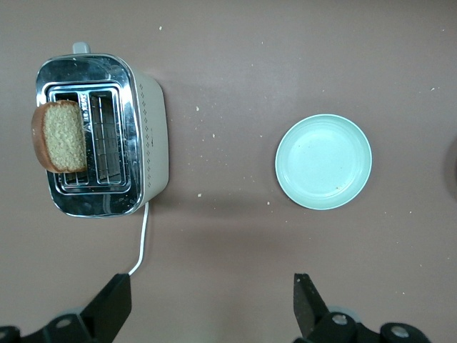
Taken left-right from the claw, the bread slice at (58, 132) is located 9 inches to the left.
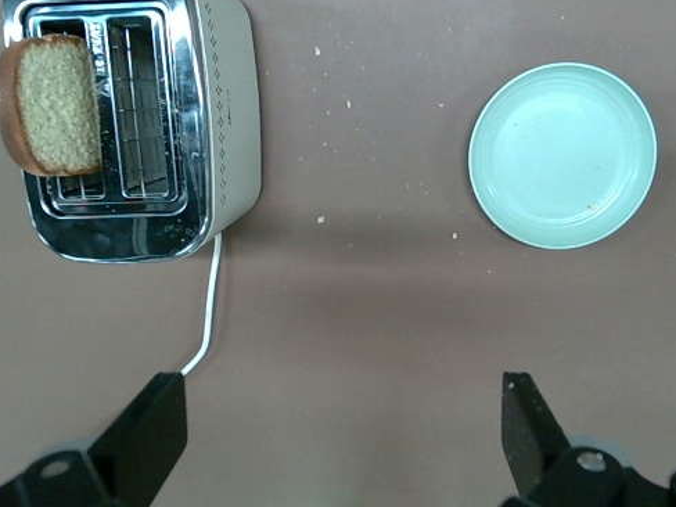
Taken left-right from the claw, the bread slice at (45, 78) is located 9 inches to the left.
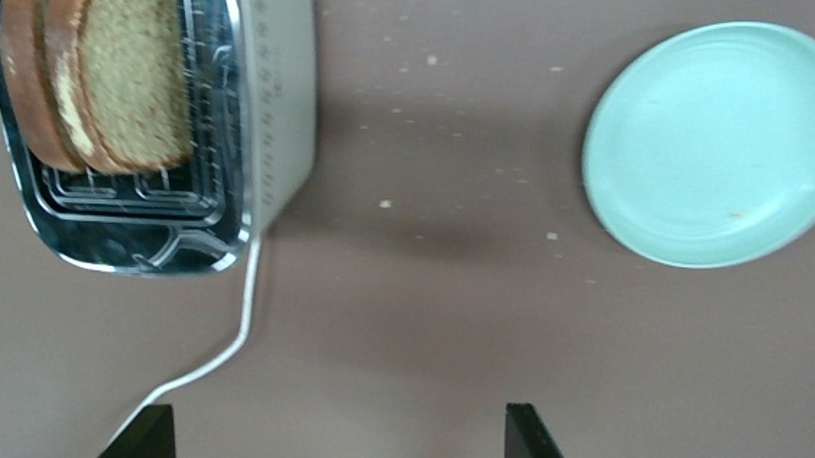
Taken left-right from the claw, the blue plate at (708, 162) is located 11 inches to the right.
